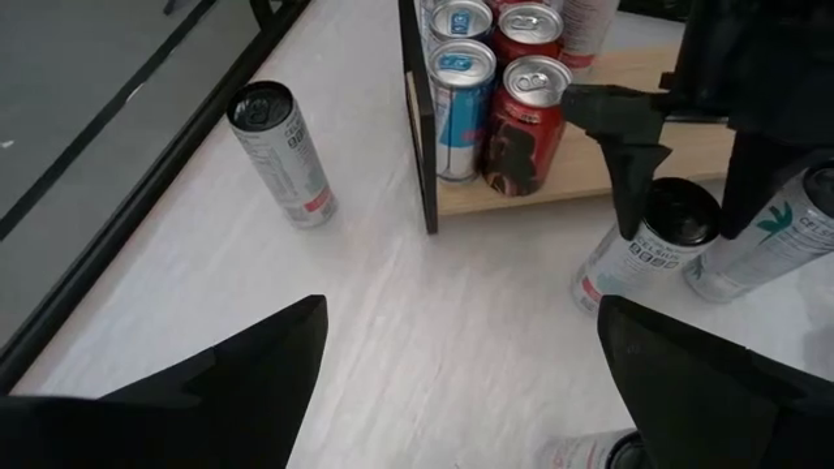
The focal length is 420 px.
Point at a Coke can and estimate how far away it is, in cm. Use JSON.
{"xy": [531, 25], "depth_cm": 35.1}
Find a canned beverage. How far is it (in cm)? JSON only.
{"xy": [262, 112], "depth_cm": 33.1}
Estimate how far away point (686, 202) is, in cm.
28.3
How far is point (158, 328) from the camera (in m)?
0.412
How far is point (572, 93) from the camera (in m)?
0.244
